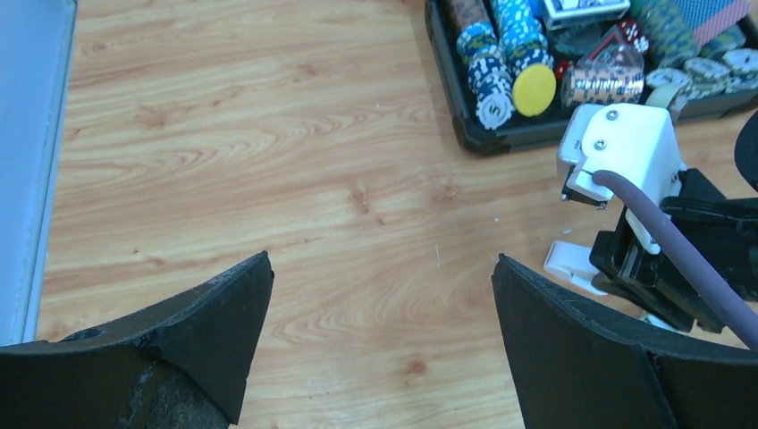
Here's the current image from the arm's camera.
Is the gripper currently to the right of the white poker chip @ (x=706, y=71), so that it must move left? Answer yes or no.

no

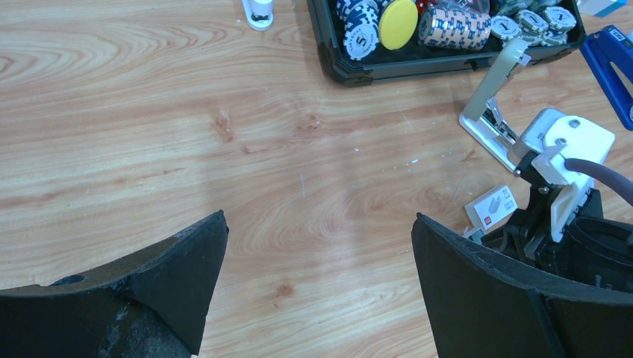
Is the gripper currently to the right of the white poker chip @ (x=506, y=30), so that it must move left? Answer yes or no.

no

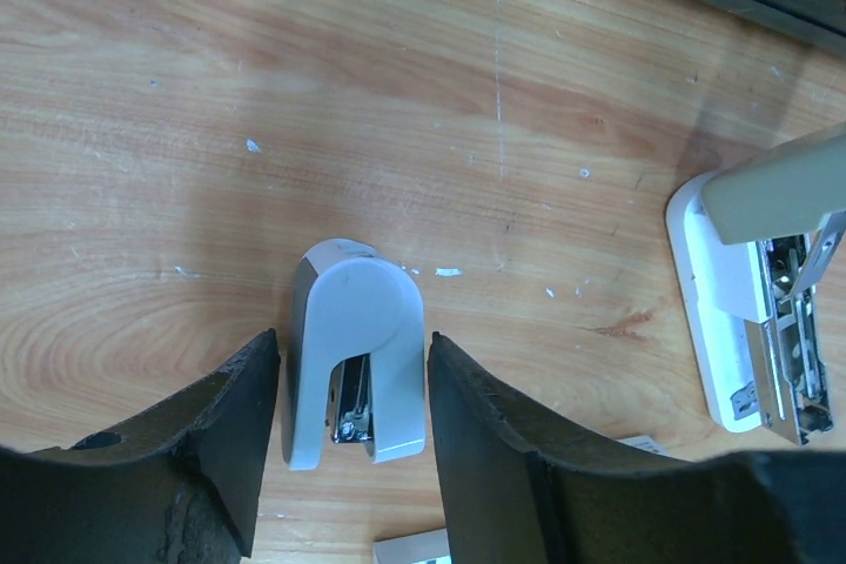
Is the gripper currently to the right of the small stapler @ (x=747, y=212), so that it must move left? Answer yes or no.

no

